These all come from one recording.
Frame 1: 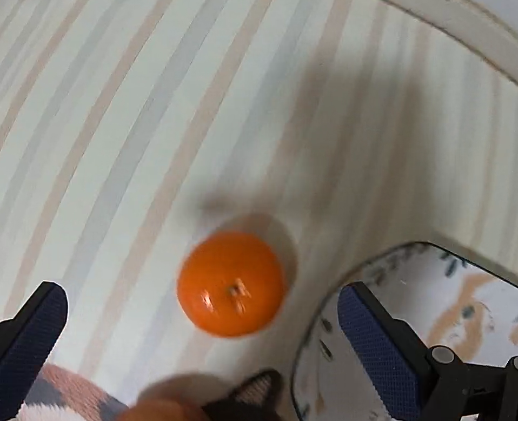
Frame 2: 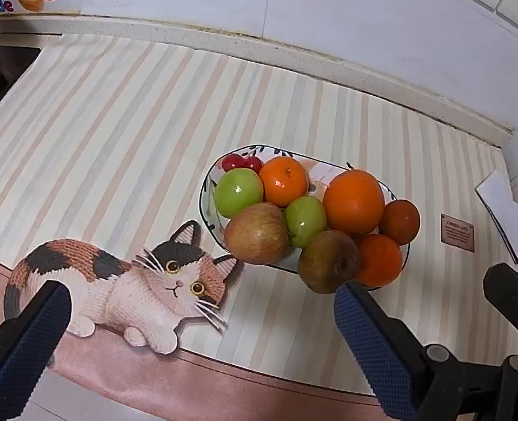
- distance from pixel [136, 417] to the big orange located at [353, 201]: 102 centimetres
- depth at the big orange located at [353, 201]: 37 centimetres
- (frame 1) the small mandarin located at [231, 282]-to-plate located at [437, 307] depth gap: 5 centimetres
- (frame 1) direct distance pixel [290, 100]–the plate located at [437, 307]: 20 centimetres
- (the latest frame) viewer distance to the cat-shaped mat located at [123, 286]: 36 centimetres
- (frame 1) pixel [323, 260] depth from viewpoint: 24 centimetres
